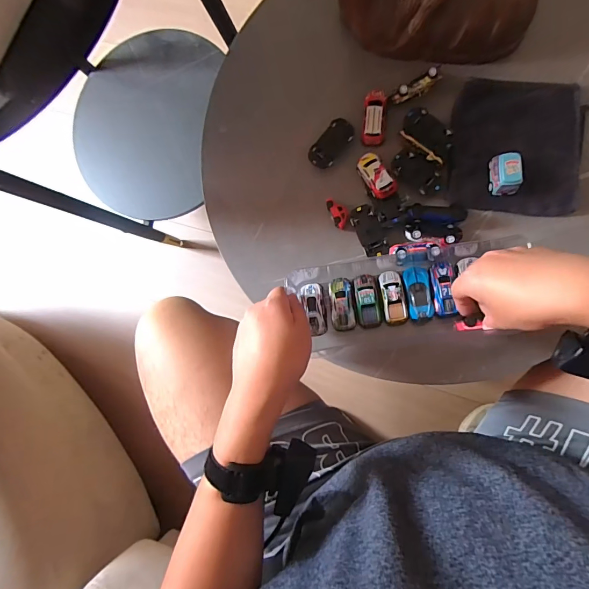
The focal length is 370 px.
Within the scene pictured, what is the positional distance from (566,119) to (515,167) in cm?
8.9

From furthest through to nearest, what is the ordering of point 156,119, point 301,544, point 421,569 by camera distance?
point 156,119
point 301,544
point 421,569

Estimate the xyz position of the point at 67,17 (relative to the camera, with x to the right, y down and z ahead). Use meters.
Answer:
(-0.210, -0.258, 0.372)

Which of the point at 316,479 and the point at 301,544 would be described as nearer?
the point at 301,544

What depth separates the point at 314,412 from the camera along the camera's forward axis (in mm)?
506

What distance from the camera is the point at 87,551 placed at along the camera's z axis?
61.6cm

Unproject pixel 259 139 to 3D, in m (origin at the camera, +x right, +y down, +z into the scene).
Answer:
(-0.045, -0.208, 0.516)

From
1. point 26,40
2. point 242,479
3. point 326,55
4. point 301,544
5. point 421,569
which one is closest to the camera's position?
point 421,569

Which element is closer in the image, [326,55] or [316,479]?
[316,479]

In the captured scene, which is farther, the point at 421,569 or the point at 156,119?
the point at 156,119

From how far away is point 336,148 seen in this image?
47.1cm

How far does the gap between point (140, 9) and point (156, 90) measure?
10.08 inches

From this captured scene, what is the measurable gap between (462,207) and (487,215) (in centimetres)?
3.1

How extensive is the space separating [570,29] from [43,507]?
0.993 meters

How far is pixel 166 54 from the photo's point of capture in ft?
2.658

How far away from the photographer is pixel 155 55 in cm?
81.7

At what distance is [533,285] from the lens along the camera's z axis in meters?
0.288

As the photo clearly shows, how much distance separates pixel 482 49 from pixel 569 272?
31.0cm

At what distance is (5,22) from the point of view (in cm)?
34.1

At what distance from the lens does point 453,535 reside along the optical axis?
11.03 inches

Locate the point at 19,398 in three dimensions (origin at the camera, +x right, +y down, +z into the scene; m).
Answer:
(-0.505, 0.193, 0.709)

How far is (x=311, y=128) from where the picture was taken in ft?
1.647

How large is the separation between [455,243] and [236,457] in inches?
13.07
